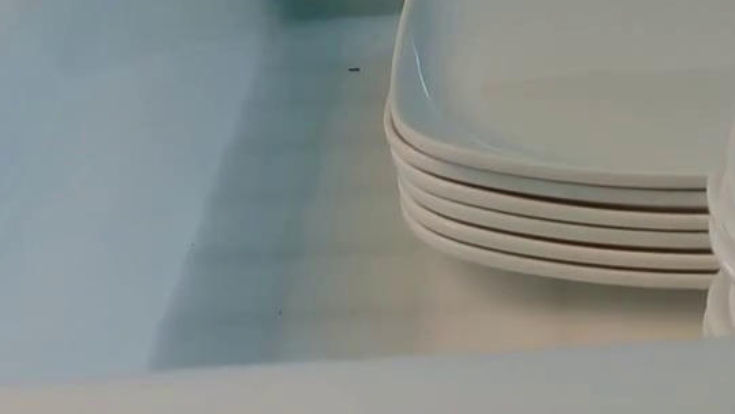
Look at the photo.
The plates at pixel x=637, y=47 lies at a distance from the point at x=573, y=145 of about 8cm.
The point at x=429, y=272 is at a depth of 42cm.
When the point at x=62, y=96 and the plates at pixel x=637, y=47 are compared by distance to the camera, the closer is the point at x=62, y=96.
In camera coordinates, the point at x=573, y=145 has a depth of 39cm.
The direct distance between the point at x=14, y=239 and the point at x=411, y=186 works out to 11cm.
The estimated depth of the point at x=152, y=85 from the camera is 45cm.
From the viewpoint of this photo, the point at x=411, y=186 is 38cm away.
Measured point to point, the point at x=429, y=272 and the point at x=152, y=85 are 12cm apart.
